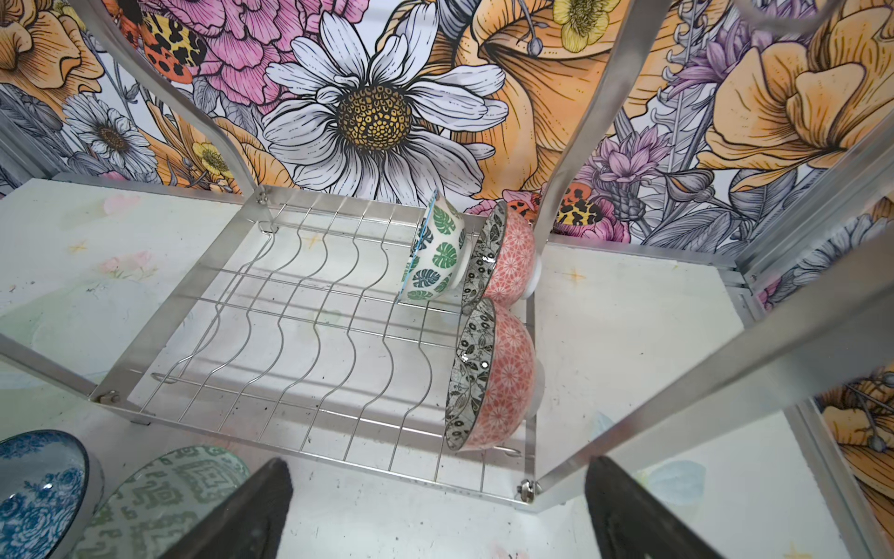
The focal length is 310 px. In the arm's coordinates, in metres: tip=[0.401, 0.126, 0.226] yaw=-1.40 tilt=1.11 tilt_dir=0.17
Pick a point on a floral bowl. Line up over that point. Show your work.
Floral bowl: pixel (439, 243)
Spot straight below the gripper: (433, 523)
Error right in the image ≈ 0.004 m
Error up in the image ≈ 0.193 m
Image right, in the arm's axes = (cos(yaw), sin(yaw)) = (cos(-1.40), sin(-1.40)) = (0.170, -0.985)
Image up, in the arm's axes = (-sin(yaw), cos(yaw)) = (0.985, 0.170)
Move = error right × image right + error up × image up = 0.004 × (0.170, -0.985) + 0.193 × (0.985, 0.170) = (0.191, 0.029) m
Goal = tip + move = (0.401, 0.126) + (0.191, 0.029) = (0.592, 0.155) m
Length of the move = √(0.191² + 0.029²) = 0.193 m
Lined up to begin with (within 0.02 m)? 0.193 ≥ 0.02, so no
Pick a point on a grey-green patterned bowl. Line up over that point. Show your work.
Grey-green patterned bowl: pixel (175, 490)
Spot straight below the gripper: (433, 523)
Error right in the image ≈ -0.215 m
Error up in the image ≈ 0.021 m
Image right, in the arm's axes = (cos(yaw), sin(yaw)) = (cos(-1.40), sin(-1.40)) = (0.170, -0.985)
Image up, in the arm's axes = (-sin(yaw), cos(yaw)) = (0.985, 0.170)
Move = error right × image right + error up × image up = -0.215 × (0.170, -0.985) + 0.021 × (0.985, 0.170) = (-0.016, 0.215) m
Goal = tip + move = (0.401, 0.126) + (-0.016, 0.215) = (0.385, 0.341) m
Length of the move = √((-0.016)² + 0.215²) = 0.216 m
Lined up to begin with (within 0.02 m)? 0.216 ≥ 0.02, so no
